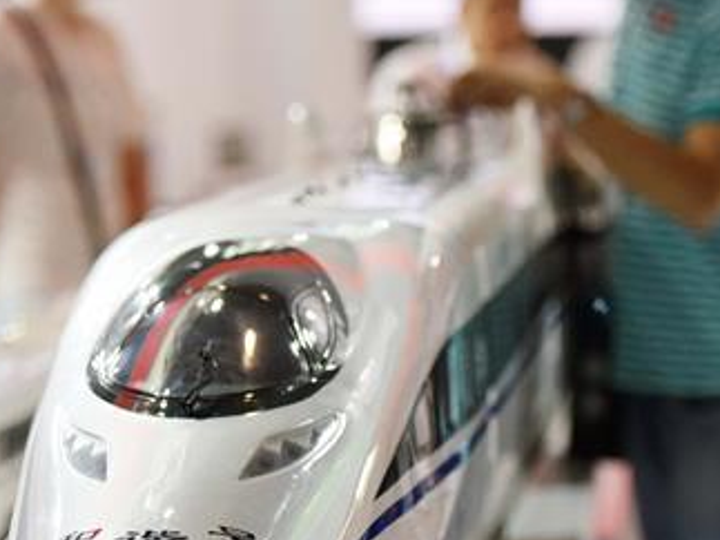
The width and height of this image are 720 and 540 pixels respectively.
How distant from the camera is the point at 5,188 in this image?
473 cm

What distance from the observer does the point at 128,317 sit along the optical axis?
220 cm

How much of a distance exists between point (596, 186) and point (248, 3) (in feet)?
15.0

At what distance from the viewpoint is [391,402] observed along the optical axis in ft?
7.11

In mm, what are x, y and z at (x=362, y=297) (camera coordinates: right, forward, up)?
(2, 2244, -26)

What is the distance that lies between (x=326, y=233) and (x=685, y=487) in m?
0.89

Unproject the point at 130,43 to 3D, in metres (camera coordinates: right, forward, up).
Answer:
(-0.76, 7.92, 0.75)

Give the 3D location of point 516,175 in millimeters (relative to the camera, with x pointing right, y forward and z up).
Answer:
(222, 3413, 135)

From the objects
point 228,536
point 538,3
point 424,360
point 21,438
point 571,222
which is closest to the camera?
point 228,536

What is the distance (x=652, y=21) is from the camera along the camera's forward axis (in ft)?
9.81

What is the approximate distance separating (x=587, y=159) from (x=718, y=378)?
16.7 inches

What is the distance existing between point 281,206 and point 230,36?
18.4 feet

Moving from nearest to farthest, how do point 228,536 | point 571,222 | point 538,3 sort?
1. point 228,536
2. point 571,222
3. point 538,3

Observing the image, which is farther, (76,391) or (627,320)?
(627,320)

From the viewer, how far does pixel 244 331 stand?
2.14 meters

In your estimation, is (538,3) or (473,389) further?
(538,3)

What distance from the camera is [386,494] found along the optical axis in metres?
2.13

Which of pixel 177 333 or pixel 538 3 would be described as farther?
pixel 538 3

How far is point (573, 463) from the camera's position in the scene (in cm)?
369

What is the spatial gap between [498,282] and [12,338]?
0.78m

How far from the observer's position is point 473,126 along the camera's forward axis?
12.1ft

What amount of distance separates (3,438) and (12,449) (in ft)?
0.13

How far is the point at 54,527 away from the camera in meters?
2.01
